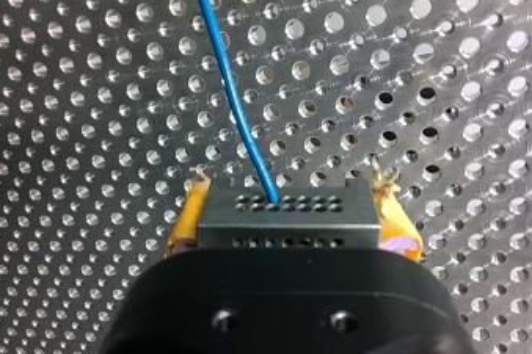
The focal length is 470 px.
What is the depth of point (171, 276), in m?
0.083
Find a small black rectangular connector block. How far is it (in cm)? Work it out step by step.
Location: (322, 216)
Endpoints: (203, 213), (375, 213)
Span in pixels = 375 − 203 = 172 px
Physical span ≈ 4.0 cm
Depth = focal length × physical span / span in pixels = 470 × 4.0 / 172 = 10.9 cm
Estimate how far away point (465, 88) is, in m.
0.222
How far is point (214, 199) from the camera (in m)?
0.115
